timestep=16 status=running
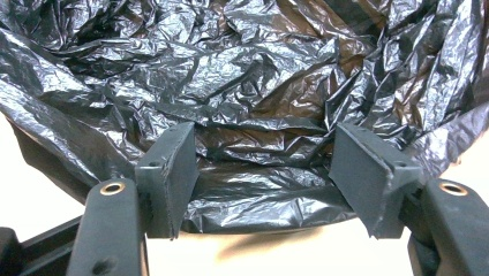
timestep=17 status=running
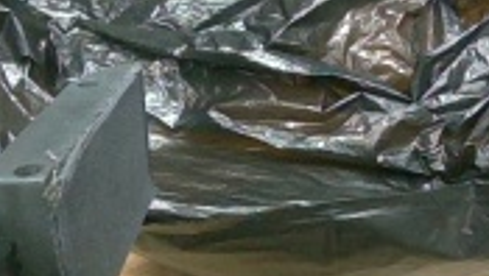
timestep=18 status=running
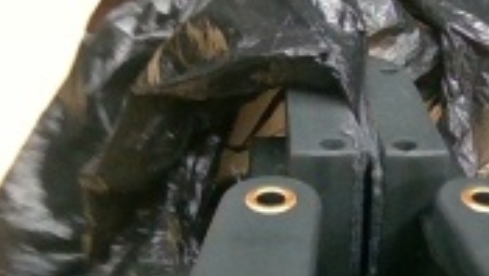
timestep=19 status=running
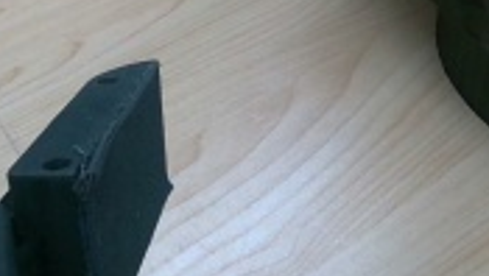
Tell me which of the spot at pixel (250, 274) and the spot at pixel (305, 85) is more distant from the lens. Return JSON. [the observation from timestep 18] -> {"value": "spot at pixel (305, 85)"}
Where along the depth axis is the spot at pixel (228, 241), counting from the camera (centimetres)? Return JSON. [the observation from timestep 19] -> {"value_cm": 23.6}
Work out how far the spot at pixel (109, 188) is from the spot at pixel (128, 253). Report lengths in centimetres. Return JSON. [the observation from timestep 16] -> {"value_cm": 2.7}
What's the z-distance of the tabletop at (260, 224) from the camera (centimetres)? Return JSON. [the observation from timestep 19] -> {"value_cm": 24.0}
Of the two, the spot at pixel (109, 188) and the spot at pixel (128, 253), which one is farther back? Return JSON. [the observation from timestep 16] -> {"value": "spot at pixel (109, 188)"}
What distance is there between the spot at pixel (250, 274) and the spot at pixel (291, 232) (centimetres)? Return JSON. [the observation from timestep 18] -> {"value_cm": 0.8}
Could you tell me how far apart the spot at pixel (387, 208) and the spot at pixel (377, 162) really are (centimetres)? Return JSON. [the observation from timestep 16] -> {"value_cm": 1.4}
